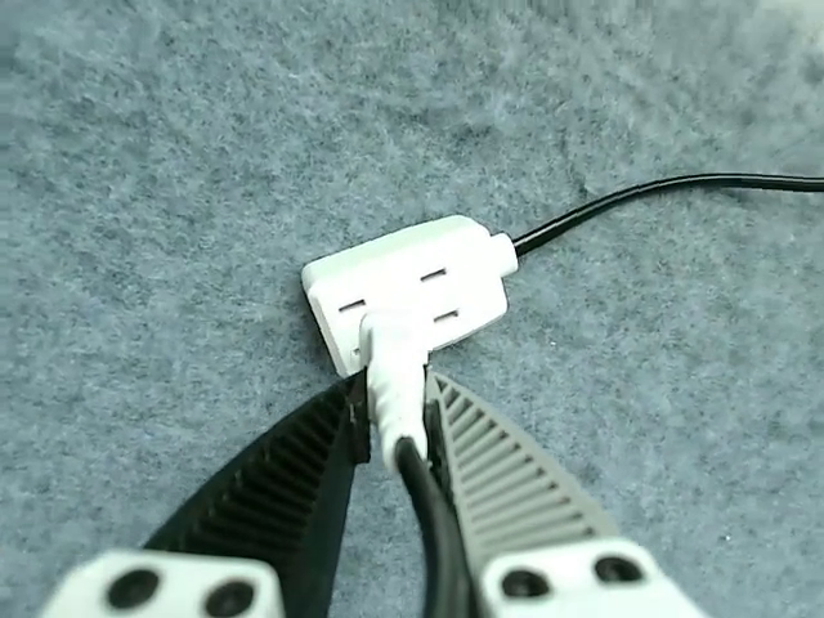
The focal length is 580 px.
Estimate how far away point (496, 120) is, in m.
0.16
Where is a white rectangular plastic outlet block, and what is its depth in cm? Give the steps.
Position in the image: (439, 269)
Edges: (319, 324), (515, 255)
Size in pixels = sqrt((515 - 319)^2 + (324 - 255)^2) = 208 px
Actual size: about 5.6 cm
Depth = focal length * actual size / size in pixels = 580 * 5.6 / 208 = 15.6 cm
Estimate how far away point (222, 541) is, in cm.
8.2
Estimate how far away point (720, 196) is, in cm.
18.4
